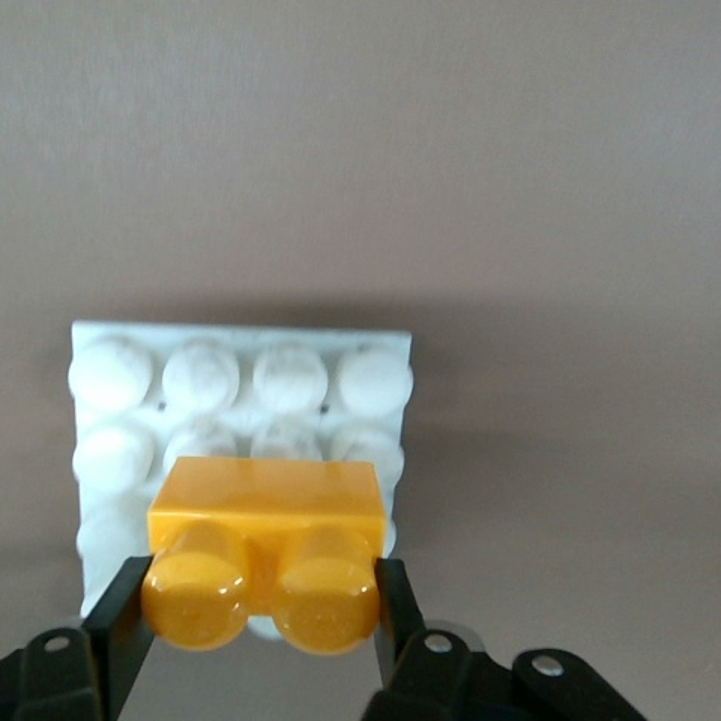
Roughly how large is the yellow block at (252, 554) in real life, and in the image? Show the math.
Real size ≈ 5.5 cm
Edge pixels: (153, 551), (372, 559)
Size in the image = √((372 - 153)² + (559 - 551)²) = 219 px
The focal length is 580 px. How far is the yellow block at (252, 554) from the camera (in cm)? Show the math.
Depth = focal length · real size / size in the image = 580 · 5.5 / 219 = 14.6 cm
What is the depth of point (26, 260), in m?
0.211
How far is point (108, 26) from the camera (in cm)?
19.5
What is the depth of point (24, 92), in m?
0.197
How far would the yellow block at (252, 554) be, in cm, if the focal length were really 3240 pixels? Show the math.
Depth = focal length · real size / size in the image = 3240 · 5.5 / 219 = 81.4 cm
